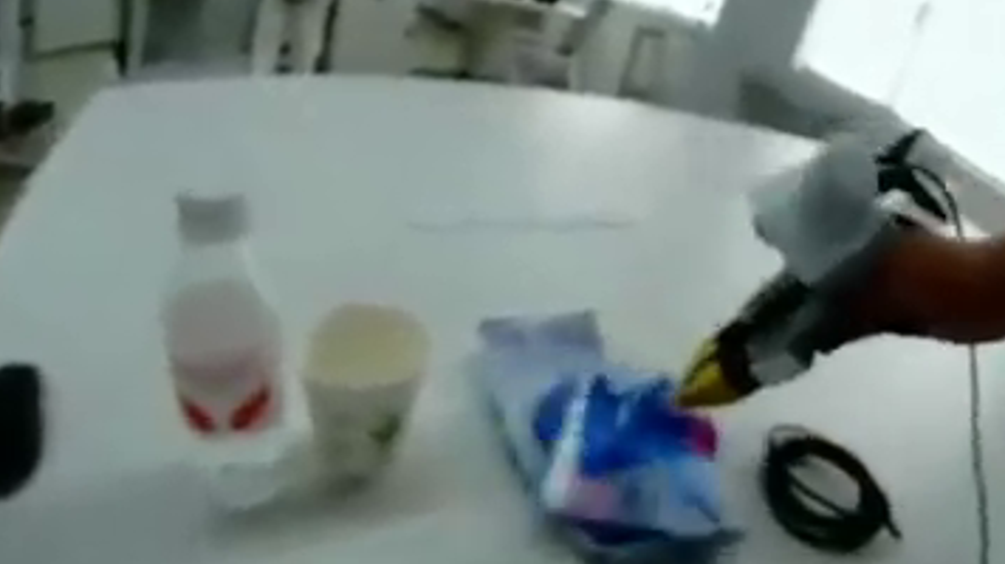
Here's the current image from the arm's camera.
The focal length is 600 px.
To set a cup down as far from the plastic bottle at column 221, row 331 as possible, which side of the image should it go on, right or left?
Right
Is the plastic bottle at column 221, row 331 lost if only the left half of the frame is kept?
No
